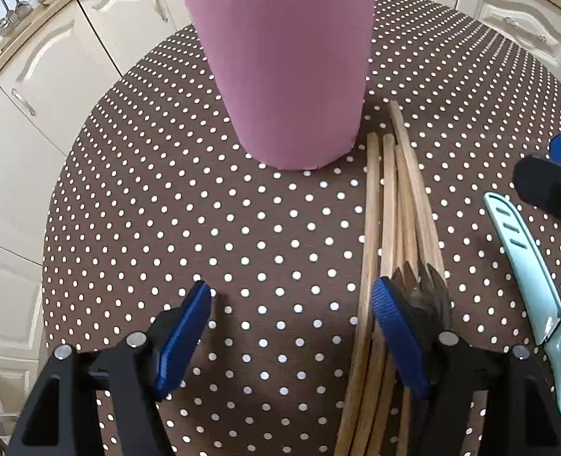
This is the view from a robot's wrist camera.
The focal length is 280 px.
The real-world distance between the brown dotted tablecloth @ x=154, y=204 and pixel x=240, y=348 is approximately 92 mm.
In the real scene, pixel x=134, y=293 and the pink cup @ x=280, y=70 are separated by 127 mm, point to point.
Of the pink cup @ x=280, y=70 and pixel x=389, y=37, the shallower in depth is the pink cup @ x=280, y=70.
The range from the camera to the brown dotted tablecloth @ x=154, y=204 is 147 mm.
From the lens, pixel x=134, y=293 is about 129 mm away.
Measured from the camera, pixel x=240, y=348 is 115 mm away.
